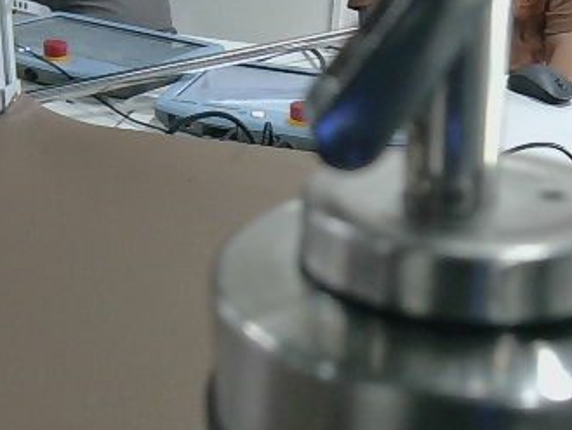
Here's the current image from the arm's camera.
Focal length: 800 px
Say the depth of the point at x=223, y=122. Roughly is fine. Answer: ~87 centimeters.
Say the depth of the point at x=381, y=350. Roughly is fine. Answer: ~18 centimeters.
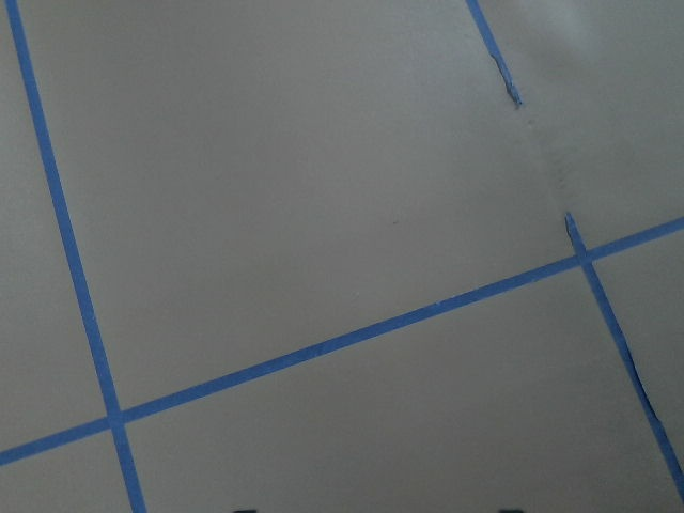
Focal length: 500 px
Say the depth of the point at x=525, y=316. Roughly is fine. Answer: ~41 centimeters.
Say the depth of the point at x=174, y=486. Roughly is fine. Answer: ~37 centimeters.
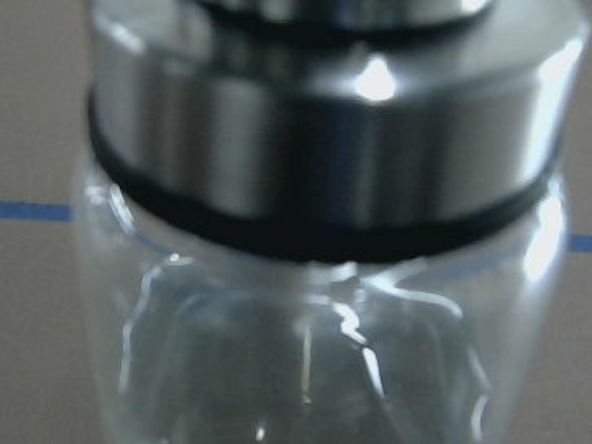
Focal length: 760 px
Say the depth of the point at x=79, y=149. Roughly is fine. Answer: ~33 centimeters.
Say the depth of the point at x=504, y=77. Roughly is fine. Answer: ~22 centimeters.
